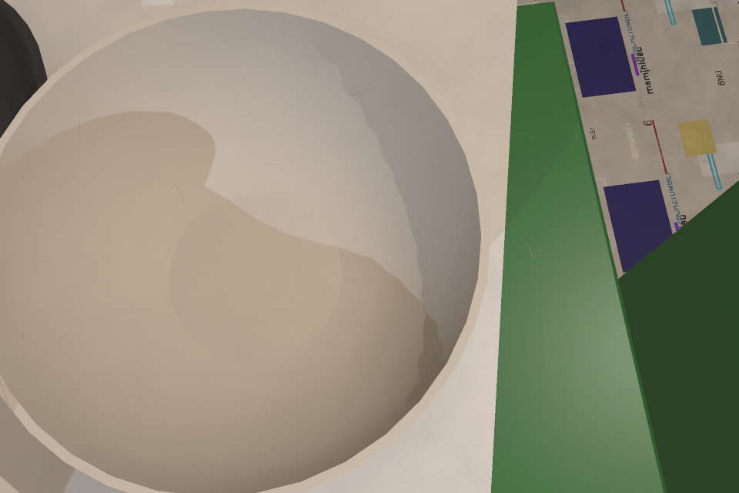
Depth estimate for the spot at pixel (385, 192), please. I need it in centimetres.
About 30.5 centimeters.

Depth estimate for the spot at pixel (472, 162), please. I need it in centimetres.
About 25.9 centimeters.

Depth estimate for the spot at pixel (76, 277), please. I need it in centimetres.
About 29.1 centimeters.

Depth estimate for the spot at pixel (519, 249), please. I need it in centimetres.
About 31.7 centimeters.

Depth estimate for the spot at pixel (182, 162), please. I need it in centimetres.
About 31.5 centimeters.

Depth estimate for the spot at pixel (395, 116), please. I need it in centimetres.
About 28.9 centimeters.

